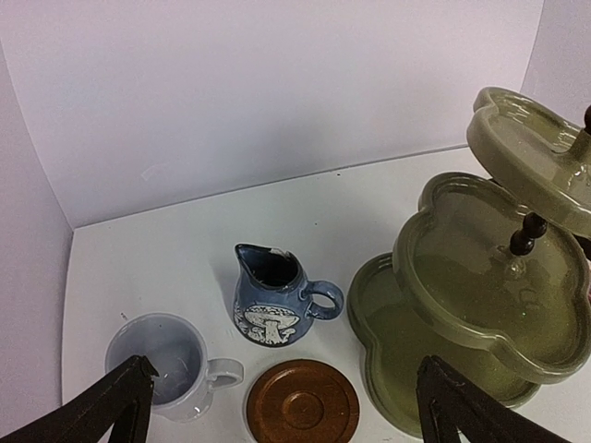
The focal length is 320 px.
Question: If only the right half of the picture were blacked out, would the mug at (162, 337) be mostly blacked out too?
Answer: No

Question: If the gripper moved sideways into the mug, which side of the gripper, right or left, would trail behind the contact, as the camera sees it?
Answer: Right

